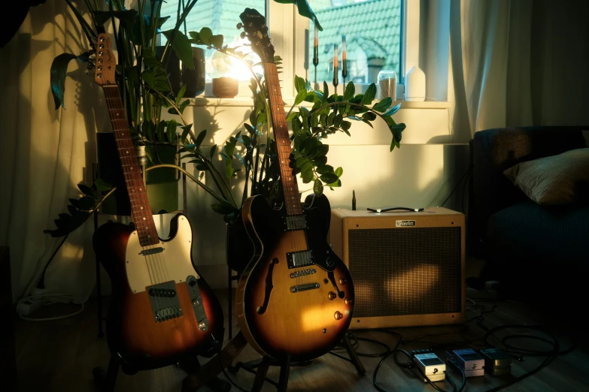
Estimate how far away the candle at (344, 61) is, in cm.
209.4
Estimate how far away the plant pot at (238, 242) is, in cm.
157.8
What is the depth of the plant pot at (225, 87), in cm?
212.5
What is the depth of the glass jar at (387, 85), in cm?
236.5
